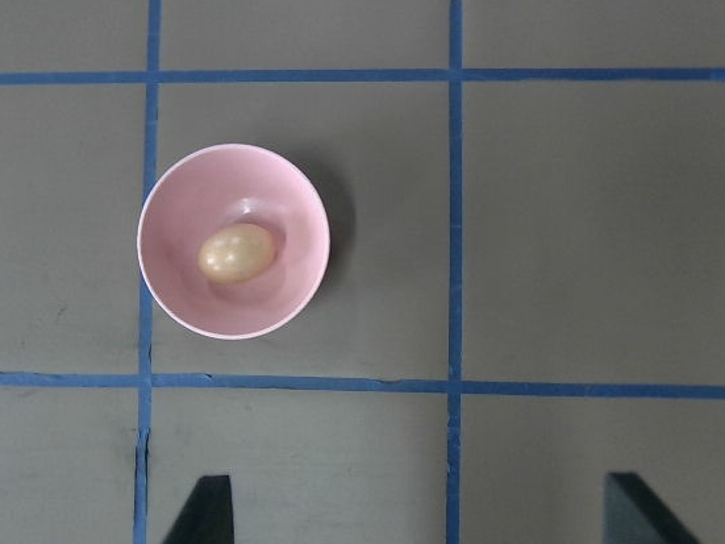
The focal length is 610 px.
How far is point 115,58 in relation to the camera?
488 millimetres

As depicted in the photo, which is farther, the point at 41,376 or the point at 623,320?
the point at 41,376

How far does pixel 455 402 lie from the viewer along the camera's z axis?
0.462m

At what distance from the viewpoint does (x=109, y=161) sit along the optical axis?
48.7cm

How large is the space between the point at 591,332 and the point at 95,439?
392 mm

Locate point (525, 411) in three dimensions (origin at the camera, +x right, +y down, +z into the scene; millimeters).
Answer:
(123, 105, 458)

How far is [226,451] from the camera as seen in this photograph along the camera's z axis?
1.554ft

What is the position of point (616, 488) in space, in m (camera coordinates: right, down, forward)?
(0.058, 0.049, 0.138)

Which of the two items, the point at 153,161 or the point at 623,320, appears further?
the point at 153,161

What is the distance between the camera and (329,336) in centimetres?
47.1

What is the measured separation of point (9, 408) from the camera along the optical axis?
0.487 m

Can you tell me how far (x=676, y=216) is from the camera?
1.487 feet

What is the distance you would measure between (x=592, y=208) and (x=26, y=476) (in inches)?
19.20

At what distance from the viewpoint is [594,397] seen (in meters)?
0.454

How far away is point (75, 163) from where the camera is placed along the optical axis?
0.489 metres

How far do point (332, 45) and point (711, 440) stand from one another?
0.414 metres

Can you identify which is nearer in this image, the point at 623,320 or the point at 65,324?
the point at 623,320

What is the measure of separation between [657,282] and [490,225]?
0.131 meters

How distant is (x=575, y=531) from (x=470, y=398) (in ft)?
0.408

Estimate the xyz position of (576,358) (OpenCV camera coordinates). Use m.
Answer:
(0.161, 0.065, 0.456)

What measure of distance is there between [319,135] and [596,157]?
0.213 m
